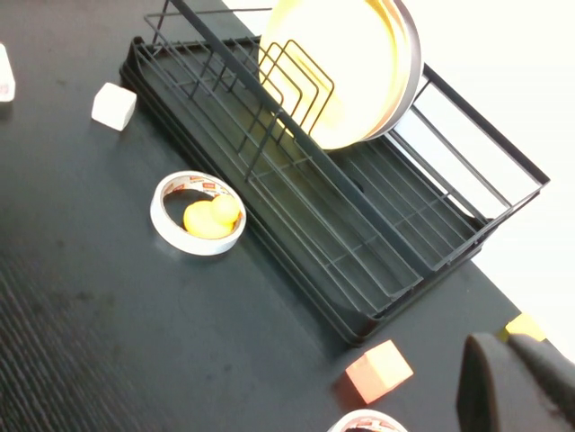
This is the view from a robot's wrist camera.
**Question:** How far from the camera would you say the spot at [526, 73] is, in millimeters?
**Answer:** 646

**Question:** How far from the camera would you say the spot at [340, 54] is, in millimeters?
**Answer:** 661

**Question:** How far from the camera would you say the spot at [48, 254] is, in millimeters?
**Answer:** 456

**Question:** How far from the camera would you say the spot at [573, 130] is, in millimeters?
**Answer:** 628

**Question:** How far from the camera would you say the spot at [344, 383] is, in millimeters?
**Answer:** 509

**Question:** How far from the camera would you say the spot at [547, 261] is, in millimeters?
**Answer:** 685

